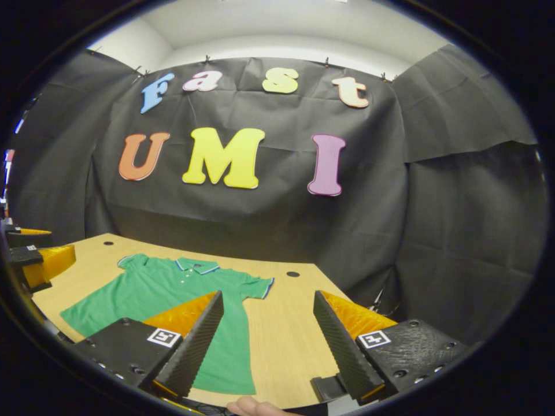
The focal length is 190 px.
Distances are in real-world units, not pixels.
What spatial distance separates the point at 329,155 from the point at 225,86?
752 millimetres

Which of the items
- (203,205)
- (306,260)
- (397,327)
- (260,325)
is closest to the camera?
(397,327)

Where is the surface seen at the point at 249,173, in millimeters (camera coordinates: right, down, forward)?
(-124, -177, 803)

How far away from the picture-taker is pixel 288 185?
2.599ft

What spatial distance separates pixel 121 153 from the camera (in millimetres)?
749

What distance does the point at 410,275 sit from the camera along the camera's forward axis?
611 millimetres

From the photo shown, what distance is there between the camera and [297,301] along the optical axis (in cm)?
48.9

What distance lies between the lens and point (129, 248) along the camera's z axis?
63.5 centimetres

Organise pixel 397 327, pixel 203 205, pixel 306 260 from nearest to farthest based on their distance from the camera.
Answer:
pixel 397 327 < pixel 203 205 < pixel 306 260

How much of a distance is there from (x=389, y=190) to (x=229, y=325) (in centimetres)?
88.2

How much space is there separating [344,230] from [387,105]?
880mm

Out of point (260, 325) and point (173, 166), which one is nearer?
point (260, 325)

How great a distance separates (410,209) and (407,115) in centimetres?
61.2

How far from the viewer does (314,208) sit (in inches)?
31.92

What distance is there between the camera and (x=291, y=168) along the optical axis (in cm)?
79.9

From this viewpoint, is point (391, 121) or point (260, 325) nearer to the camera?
point (260, 325)

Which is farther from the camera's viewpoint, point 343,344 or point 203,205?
point 203,205

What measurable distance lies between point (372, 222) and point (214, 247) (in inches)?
29.32

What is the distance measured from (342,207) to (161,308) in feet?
2.68

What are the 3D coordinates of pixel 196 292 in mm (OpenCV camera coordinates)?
(-236, 279, 454)

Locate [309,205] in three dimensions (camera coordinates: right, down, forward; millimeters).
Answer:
(139, -13, 806)

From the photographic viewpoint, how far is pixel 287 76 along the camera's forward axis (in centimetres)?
84.9

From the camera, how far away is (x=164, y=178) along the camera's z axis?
772 millimetres
